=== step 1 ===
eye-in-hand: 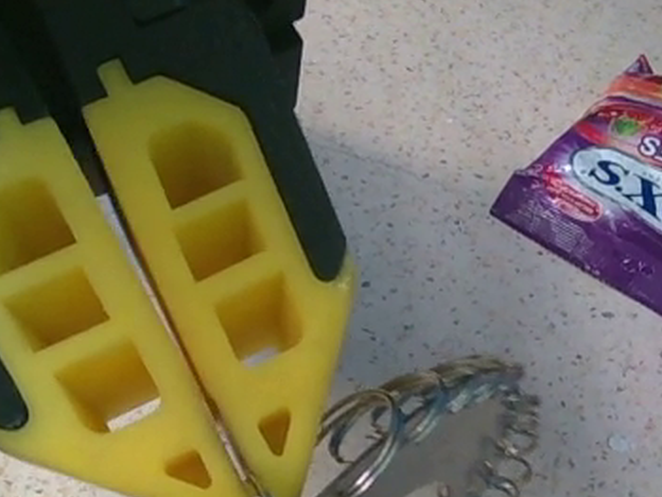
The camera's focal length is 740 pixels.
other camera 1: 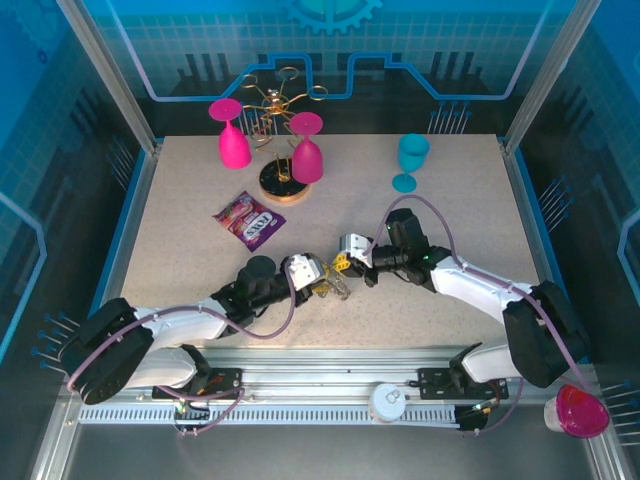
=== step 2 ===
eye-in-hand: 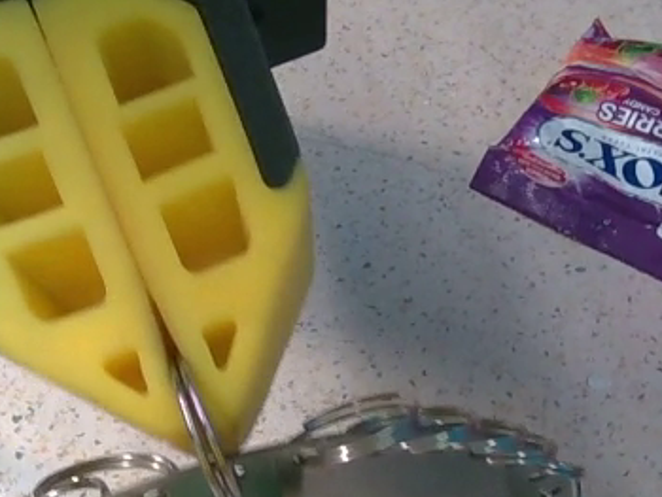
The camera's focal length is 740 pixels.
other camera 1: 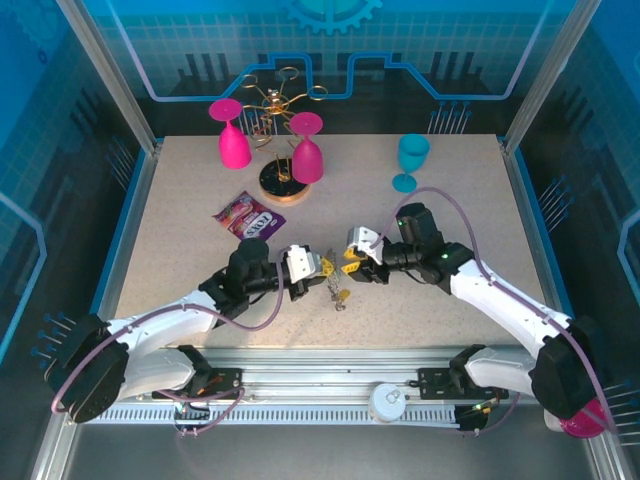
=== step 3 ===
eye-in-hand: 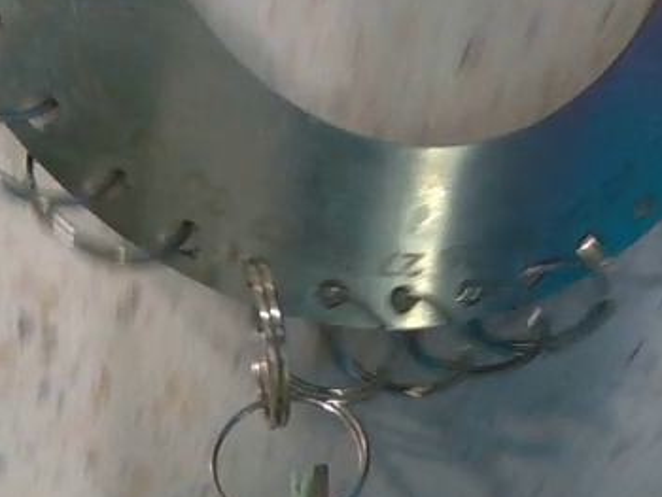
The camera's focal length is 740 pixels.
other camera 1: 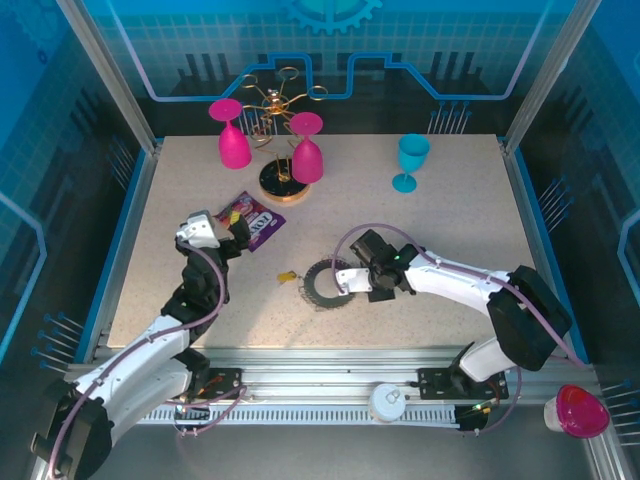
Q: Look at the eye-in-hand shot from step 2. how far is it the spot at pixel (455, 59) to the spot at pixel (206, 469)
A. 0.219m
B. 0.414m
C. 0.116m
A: B
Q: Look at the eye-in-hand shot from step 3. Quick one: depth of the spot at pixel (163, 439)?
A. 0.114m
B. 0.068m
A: A
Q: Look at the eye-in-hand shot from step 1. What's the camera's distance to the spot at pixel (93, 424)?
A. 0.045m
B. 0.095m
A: B
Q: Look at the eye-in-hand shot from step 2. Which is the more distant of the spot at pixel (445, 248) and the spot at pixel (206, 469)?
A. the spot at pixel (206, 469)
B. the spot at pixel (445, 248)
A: B
